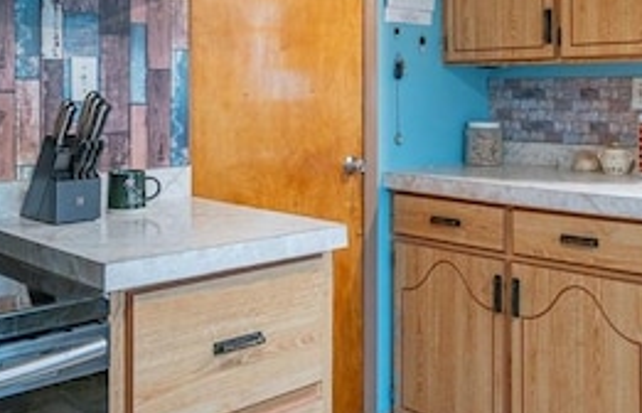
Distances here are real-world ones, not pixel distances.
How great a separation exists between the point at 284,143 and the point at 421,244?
0.63 m

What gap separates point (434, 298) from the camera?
297 cm

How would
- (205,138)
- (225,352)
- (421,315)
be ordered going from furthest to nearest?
(421,315), (205,138), (225,352)

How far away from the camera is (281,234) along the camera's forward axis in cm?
181

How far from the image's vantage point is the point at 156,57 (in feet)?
7.67

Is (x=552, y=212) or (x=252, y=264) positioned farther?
(x=552, y=212)

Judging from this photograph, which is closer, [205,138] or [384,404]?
[205,138]

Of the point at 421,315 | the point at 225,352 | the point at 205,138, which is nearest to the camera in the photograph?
the point at 225,352

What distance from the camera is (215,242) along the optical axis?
5.65 feet

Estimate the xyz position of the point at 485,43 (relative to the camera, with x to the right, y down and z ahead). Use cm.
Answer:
(62, -61, 304)

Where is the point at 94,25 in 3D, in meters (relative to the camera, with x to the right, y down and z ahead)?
(-0.60, -0.48, 2.19)

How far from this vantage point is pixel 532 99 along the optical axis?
326 centimetres

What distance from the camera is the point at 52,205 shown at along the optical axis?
193 cm

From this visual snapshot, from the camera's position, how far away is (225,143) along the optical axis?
8.52 feet

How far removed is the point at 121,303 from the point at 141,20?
100 cm

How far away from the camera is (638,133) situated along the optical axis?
9.57ft

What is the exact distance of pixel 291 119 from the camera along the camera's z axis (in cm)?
277

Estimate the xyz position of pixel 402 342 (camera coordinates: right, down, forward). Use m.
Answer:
(0.30, 0.49, 3.11)

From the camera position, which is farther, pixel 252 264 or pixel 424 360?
pixel 424 360

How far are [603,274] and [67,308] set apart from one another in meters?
1.59

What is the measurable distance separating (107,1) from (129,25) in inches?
3.6

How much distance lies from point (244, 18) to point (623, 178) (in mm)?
1374

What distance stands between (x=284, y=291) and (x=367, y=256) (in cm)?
122
